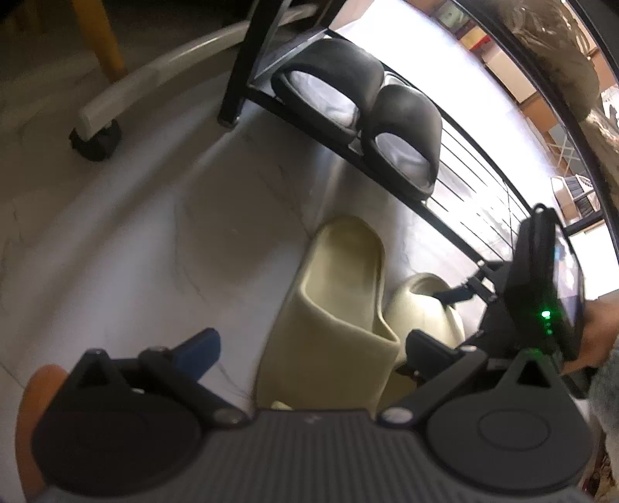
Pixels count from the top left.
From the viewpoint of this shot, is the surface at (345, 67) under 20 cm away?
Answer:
no
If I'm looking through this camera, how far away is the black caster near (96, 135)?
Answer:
around 17.7 cm
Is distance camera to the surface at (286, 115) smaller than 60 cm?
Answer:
yes
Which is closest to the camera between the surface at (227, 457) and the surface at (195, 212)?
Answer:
the surface at (227, 457)
